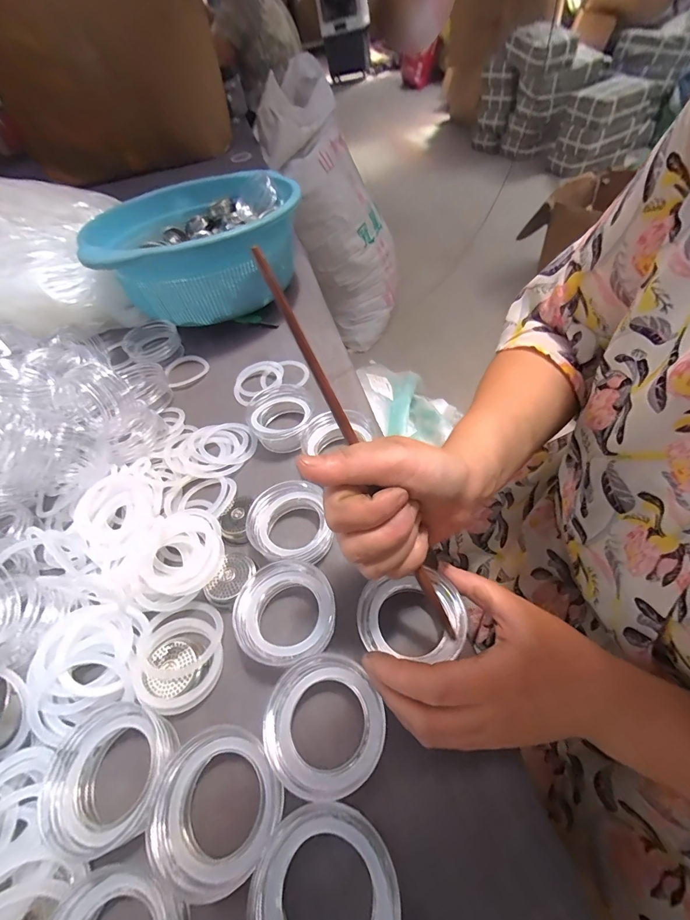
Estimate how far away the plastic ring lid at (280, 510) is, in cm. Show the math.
Edge pixels: (245, 533), (332, 533)
Actual span: about 7.1 cm
Apparent span = 332 - 245 = 87 px
Focal length: about 380 px
Depth = focal length * actual span / apparent span = 380 * 7.1 / 87 = 31.0 cm
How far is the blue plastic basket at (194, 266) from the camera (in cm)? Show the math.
Edge pixels: (77, 246), (300, 201)
Actual span: about 32.0 cm
Apparent span = sqrt((300 - 77)^2 + (246 - 201)^2) = 227 px
Depth = focal length * actual span / apparent span = 380 * 32.0 / 227 = 53.6 cm
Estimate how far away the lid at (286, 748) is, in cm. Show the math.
Edge pixels: (323, 653), (323, 803)
Actual span: about 9.1 cm
Apparent span = 803 - 653 = 150 px
Depth = focal length * actual span / apparent span = 380 * 9.1 / 150 = 23.1 cm
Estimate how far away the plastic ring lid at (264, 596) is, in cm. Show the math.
Edge pixels: (284, 561), (284, 668)
Actual span: about 7.8 cm
Apparent span = 668 - 561 = 107 px
Depth = focal length * actual span / apparent span = 380 * 7.8 / 107 = 27.7 cm
